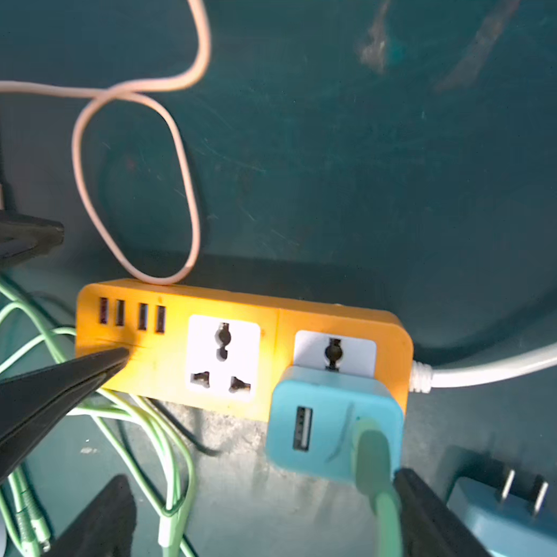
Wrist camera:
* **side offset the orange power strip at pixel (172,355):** left 4.0 centimetres
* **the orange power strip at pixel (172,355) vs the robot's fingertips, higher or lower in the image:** higher
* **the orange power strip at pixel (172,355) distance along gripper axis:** 7.9 centimetres
